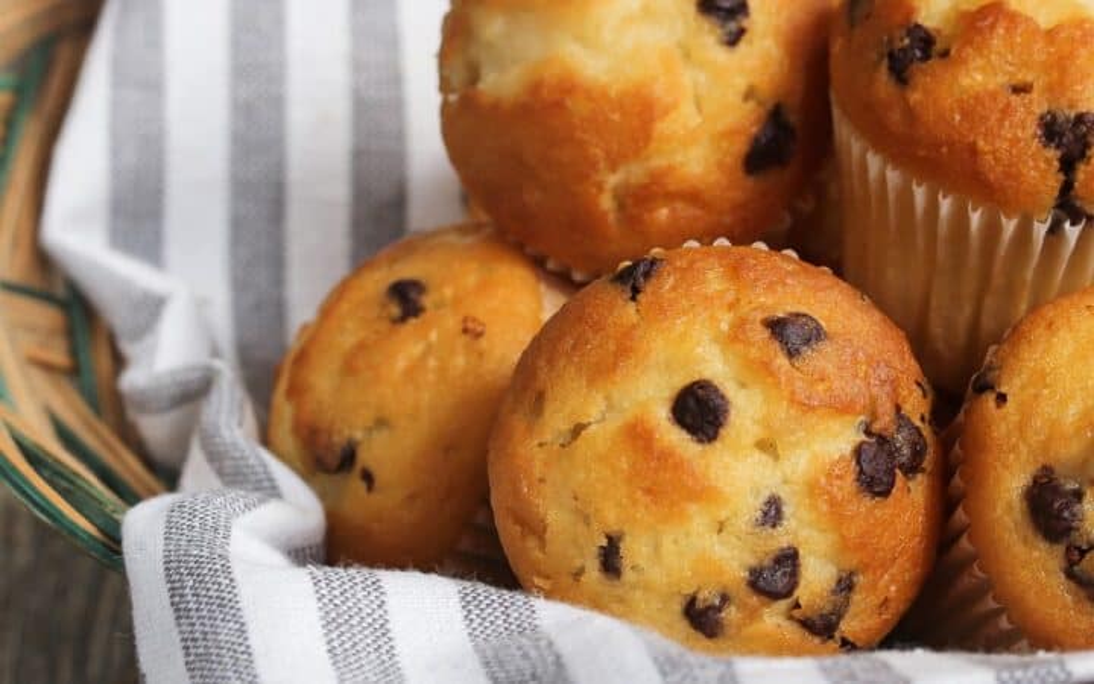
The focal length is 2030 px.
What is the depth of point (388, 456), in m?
0.355
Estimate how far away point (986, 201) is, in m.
0.328
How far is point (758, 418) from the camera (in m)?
0.306
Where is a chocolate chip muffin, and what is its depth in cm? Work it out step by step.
Location: (720, 456)
Endpoints: (505, 402), (939, 511)
Size in the image = √((939 - 505)² + (511 - 402)²) = 447 px
True size ≈ 6.8 cm
Depth = focal length × true size / size in the image = 2030 × 6.8 / 447 = 30.9 cm
